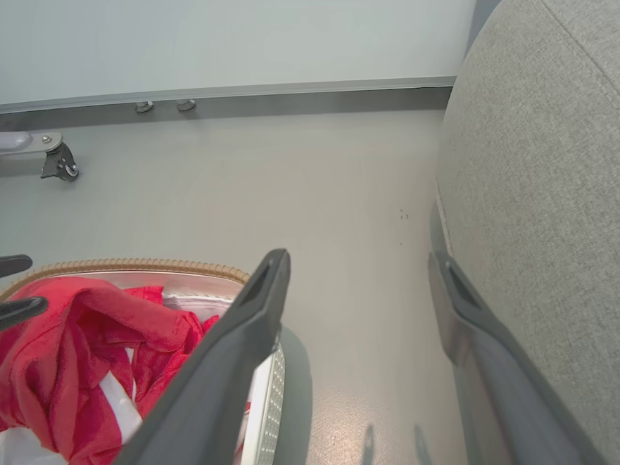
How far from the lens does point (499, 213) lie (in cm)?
22.4

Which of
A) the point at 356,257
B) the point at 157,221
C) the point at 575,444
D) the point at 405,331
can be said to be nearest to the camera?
the point at 575,444

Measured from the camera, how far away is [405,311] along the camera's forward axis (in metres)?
0.45

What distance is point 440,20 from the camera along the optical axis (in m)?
0.53

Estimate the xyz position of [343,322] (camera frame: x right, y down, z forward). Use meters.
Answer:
(0.044, 0.118, 0.451)

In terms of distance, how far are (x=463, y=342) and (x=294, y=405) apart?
1.226 ft

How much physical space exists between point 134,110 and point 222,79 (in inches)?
10.55

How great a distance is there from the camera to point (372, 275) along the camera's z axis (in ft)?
1.58

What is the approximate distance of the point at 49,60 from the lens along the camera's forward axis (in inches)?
25.25

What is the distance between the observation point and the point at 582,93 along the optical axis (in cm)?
17.6

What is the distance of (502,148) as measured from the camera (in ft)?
0.74

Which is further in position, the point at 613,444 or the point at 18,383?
the point at 18,383

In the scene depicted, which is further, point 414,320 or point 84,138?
point 84,138

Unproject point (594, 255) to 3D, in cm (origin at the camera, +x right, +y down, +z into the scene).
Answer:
(13.2, 1.1, 14.7)

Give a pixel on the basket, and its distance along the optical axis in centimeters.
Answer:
[127, 266], 37.1 centimeters

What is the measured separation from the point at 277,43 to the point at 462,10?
11.89 inches

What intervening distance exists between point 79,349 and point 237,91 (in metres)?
0.53

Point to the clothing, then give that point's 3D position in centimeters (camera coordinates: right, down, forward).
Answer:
[72,346], at (-16.7, 8.0, 25.7)

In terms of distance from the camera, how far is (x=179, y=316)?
13.12 inches
